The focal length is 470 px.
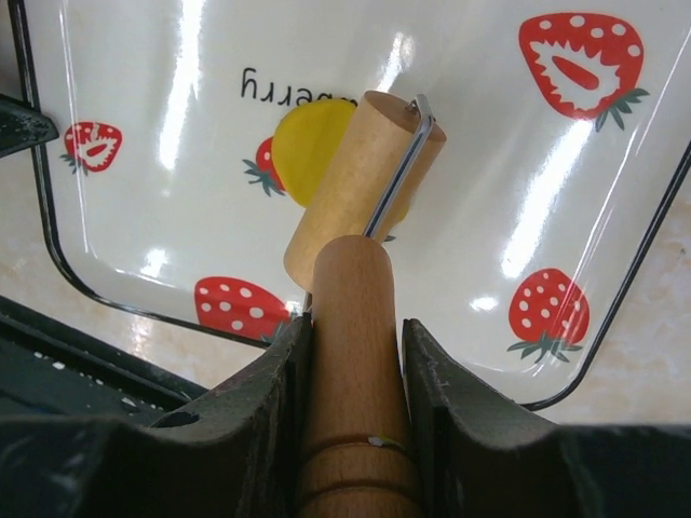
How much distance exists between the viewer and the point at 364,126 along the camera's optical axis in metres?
0.179

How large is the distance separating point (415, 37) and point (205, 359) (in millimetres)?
264

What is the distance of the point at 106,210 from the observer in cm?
31.4

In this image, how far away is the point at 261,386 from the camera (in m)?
0.090

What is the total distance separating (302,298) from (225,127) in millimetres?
115

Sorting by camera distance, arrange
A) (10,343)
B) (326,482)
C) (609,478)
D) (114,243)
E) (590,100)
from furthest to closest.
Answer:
(10,343) > (114,243) > (590,100) > (326,482) > (609,478)

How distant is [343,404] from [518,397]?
238 mm

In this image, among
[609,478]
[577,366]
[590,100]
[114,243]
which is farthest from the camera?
[114,243]

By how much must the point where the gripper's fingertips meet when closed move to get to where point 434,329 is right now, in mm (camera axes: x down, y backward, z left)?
(24, -149, -52)

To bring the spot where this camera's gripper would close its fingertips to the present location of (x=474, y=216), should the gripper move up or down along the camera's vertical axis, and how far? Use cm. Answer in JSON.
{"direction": "up", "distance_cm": 4.6}

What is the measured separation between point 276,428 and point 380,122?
0.133 meters

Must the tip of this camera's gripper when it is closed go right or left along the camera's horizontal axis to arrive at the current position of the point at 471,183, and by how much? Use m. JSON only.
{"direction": "right", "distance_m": 0.064}

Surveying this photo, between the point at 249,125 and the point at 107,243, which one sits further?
the point at 107,243

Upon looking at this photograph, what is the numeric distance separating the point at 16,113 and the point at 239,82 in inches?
5.21

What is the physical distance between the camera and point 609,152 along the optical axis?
9.03 inches

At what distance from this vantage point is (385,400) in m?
0.109

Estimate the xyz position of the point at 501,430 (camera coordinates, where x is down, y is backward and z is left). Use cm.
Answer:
(2.5, -6.6, -2.3)

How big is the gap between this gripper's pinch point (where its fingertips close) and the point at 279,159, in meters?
0.148

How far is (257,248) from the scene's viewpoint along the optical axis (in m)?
0.301

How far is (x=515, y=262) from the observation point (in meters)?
0.266

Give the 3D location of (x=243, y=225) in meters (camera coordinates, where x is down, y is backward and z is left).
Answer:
(-0.021, -0.296, 0.063)

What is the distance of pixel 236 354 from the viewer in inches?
13.57

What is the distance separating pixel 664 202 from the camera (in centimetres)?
23.4

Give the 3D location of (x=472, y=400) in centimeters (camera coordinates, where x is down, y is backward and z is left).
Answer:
(2.5, -8.2, -2.3)

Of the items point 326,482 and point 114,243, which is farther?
point 114,243

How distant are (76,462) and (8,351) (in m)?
0.450

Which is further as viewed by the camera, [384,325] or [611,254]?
[611,254]
